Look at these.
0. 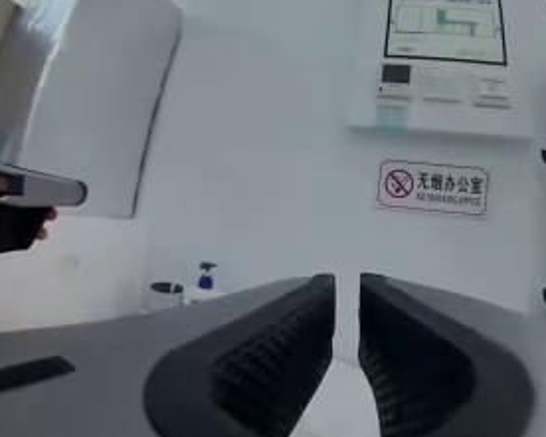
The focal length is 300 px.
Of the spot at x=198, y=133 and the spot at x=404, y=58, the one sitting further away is the spot at x=198, y=133.
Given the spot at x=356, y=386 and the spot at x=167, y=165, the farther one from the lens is the spot at x=167, y=165.
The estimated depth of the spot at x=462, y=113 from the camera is 524 millimeters.
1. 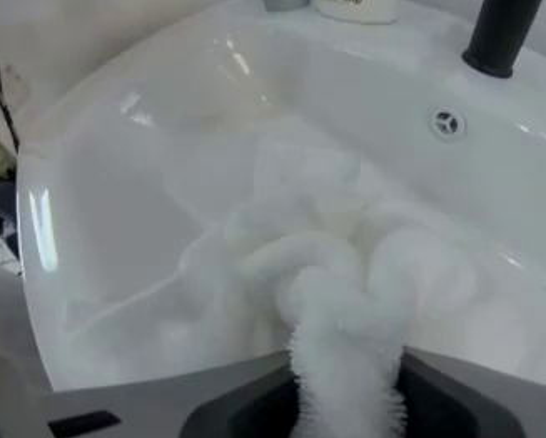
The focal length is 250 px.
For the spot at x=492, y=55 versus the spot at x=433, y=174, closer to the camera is the spot at x=492, y=55.
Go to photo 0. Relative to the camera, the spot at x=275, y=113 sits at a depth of 741 millimeters.
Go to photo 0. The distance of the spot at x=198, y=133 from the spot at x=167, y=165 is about 134 millimeters.
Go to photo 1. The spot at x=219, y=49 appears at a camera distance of 256 millimeters.
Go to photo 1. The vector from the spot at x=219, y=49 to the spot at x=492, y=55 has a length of 264 millimeters.
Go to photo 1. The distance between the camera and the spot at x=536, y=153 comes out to 102 millimeters.
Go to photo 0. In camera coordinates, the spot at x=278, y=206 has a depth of 739 millimeters.
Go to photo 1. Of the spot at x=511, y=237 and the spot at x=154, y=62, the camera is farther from the spot at x=154, y=62.
